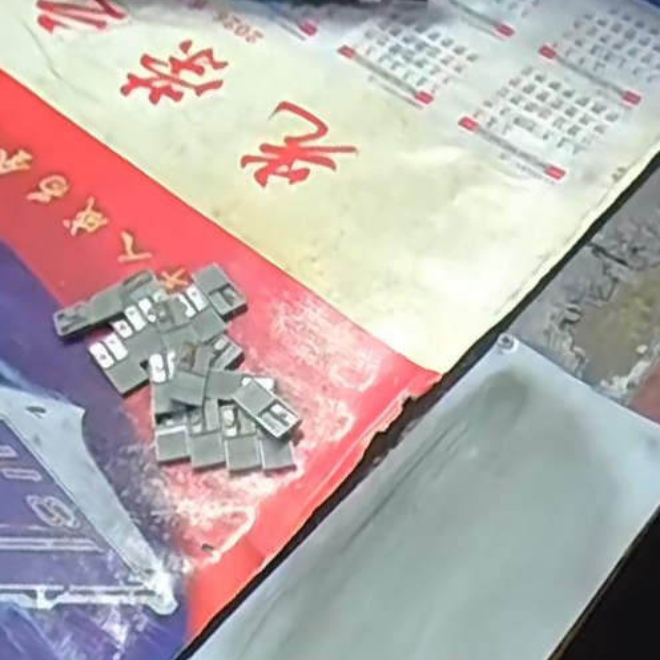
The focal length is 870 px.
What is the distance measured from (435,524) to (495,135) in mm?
218

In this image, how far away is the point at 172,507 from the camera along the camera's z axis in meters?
0.335

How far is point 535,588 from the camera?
0.307 metres

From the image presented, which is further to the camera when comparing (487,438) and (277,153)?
(277,153)

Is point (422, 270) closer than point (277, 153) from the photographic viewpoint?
Yes

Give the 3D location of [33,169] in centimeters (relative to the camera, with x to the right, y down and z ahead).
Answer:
(-14.2, -7.6, 44.2)

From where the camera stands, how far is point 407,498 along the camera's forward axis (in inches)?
12.90

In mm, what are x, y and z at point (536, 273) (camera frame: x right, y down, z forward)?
(93, -25, 388)

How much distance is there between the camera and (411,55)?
48.5 centimetres

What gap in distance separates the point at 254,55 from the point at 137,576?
0.289 m

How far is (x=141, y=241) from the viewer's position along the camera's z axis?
413 mm

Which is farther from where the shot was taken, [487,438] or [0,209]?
[0,209]

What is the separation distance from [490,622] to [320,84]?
0.292 metres

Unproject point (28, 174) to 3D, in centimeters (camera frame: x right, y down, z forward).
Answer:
(-14.4, -7.3, 44.0)

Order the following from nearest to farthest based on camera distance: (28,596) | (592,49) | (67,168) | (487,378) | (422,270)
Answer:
(28,596) < (487,378) < (422,270) < (67,168) < (592,49)

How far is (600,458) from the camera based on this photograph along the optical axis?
0.331 metres

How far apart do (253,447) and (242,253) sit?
0.101 meters

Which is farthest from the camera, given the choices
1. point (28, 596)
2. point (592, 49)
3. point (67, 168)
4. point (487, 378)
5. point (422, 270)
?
point (592, 49)

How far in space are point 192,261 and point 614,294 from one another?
0.191 m

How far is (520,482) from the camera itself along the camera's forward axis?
0.329 metres

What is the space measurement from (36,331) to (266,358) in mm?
100

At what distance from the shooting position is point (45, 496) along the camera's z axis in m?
0.341

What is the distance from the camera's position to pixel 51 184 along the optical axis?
43.4 centimetres
